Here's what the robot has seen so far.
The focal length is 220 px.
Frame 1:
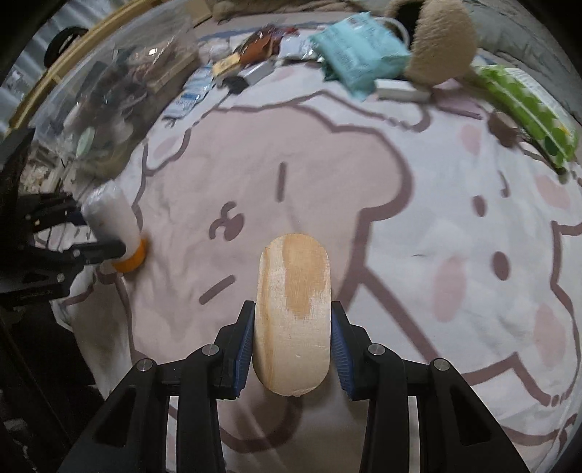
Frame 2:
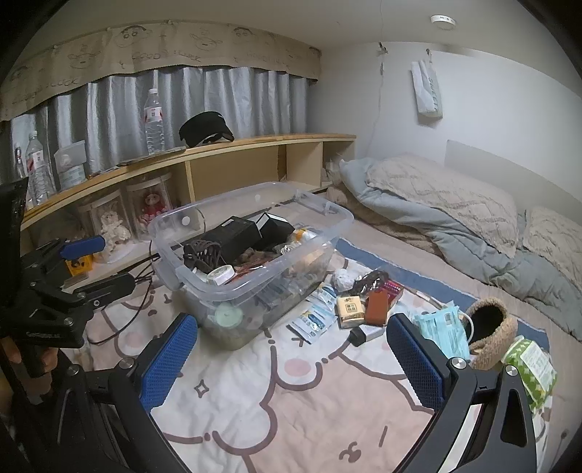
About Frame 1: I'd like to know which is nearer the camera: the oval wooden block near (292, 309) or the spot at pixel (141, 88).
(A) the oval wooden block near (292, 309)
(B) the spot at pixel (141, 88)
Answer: (A) the oval wooden block near (292, 309)
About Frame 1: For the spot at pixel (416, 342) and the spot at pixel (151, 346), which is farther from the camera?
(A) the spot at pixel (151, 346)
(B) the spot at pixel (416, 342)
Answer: (A) the spot at pixel (151, 346)
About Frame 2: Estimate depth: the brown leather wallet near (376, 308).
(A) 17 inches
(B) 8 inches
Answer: (A) 17 inches
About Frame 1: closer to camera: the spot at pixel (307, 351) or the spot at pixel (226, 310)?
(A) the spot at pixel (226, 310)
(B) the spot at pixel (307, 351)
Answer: (B) the spot at pixel (307, 351)
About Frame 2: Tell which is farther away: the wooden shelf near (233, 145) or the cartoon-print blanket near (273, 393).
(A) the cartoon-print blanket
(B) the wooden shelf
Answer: (B) the wooden shelf
